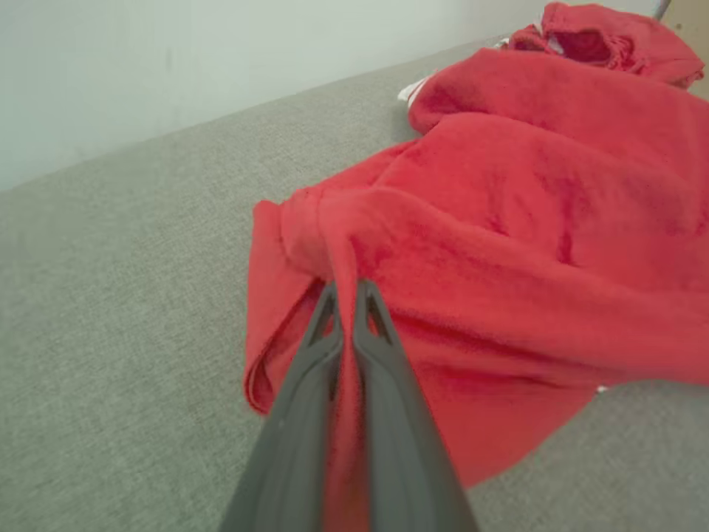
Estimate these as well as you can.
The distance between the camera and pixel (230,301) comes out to 15.8cm.
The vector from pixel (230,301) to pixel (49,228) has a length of 11.3cm.
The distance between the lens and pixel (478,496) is 12.1cm.
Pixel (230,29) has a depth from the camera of 41.6cm.
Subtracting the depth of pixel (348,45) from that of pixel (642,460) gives -38.0cm.
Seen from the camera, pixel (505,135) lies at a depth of 18.8cm.
